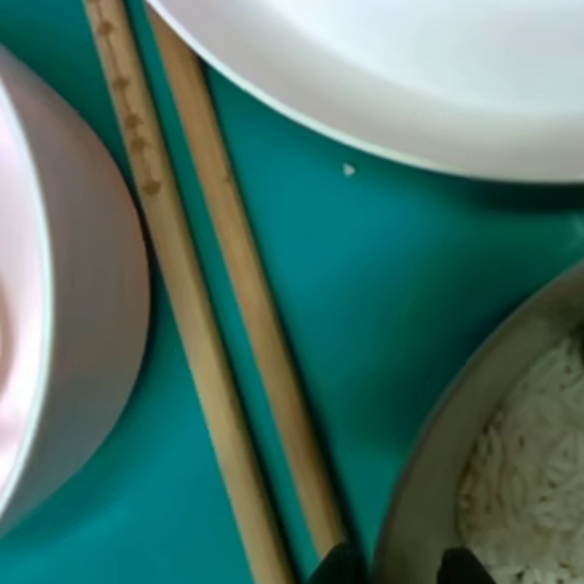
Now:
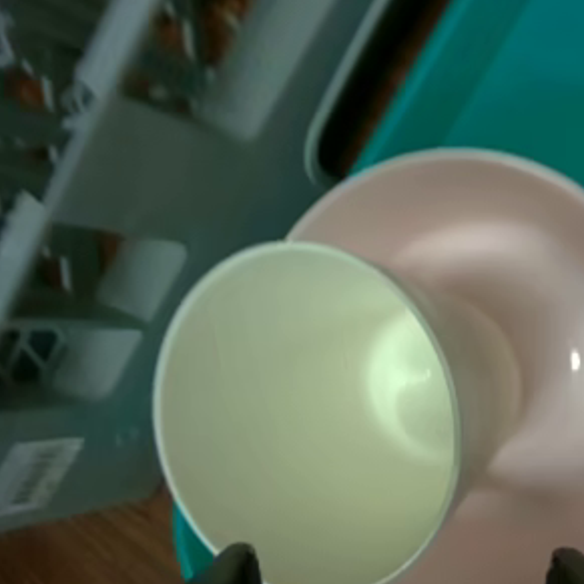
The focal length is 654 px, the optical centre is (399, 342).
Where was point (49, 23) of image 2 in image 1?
out of view
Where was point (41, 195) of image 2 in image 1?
out of view
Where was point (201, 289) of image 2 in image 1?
out of view
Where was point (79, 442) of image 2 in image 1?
out of view
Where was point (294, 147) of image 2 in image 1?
out of view
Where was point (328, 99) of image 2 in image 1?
out of view
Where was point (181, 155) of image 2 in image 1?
out of view
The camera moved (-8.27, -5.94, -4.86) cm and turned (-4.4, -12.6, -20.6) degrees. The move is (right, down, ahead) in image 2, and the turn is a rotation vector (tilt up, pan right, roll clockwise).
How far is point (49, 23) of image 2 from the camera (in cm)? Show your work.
Same point in image 1: out of view, so can't triangulate
Depth by eye ~ 26.9 cm
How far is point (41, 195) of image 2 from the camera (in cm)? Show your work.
Same point in image 1: out of view, so can't triangulate
Depth by eye ~ 15.3 cm
